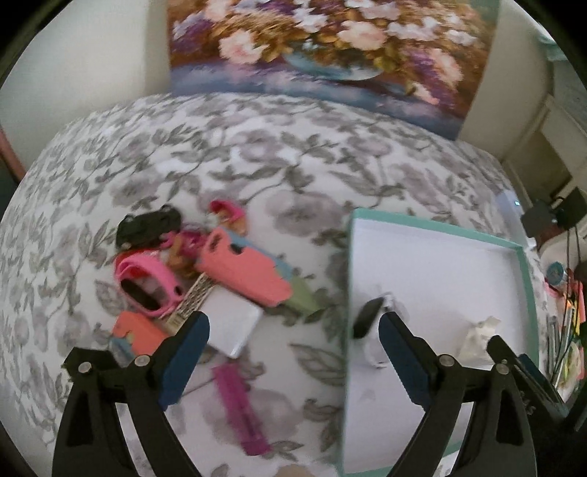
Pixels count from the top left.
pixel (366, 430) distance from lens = 5.4 in
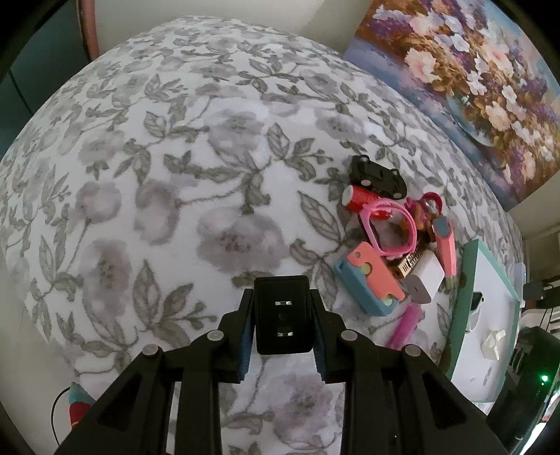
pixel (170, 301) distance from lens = 5.9 in
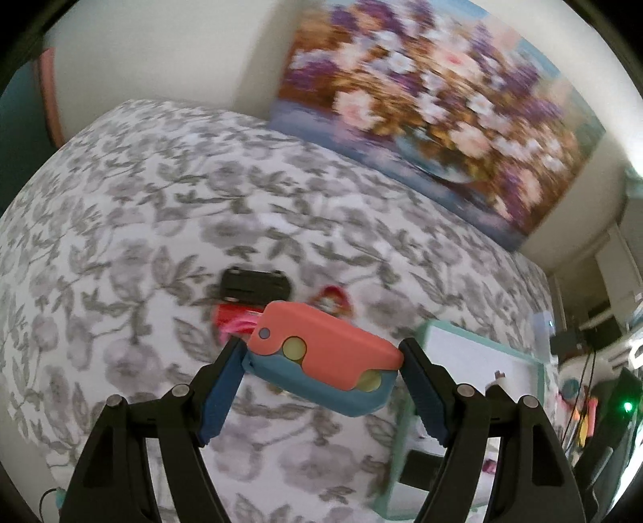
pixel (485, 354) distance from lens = 11.4 in
